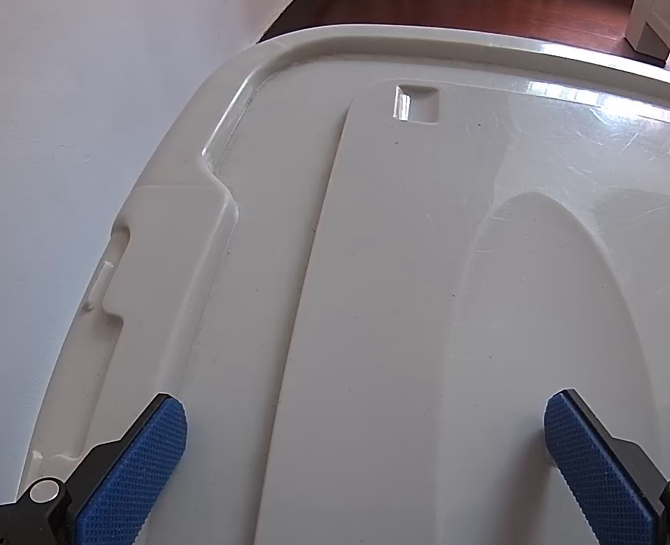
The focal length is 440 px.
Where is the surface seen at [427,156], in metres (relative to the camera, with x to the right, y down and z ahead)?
(0.035, -0.044, 0.161)

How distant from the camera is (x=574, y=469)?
3.24 inches

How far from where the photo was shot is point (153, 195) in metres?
0.150

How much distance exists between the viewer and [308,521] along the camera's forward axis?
93 mm

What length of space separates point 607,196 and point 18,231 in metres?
0.448

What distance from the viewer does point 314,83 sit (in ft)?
0.651

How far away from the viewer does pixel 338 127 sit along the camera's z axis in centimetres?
17.5

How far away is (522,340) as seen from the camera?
11.7 cm

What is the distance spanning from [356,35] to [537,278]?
0.162 m

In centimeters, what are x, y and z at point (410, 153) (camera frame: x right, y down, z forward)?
(2.8, -4.5, 16.2)

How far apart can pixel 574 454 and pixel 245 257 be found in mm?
111

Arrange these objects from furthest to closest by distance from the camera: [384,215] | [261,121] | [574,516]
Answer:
[261,121], [384,215], [574,516]

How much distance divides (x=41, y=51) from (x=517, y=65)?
40.9 cm

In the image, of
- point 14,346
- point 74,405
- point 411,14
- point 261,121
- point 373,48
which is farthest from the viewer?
point 411,14

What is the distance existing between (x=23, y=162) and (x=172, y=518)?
0.381 m

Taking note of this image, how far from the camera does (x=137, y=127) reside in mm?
500

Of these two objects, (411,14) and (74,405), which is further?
(411,14)

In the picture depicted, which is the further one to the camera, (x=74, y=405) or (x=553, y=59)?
(x=553, y=59)

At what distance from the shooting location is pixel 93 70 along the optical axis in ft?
1.294

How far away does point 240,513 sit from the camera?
95 mm

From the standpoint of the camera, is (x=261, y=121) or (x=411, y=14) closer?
(x=261, y=121)

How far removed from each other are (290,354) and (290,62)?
159 millimetres

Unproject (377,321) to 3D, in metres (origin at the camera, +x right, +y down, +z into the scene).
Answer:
(0.012, 0.014, 0.123)
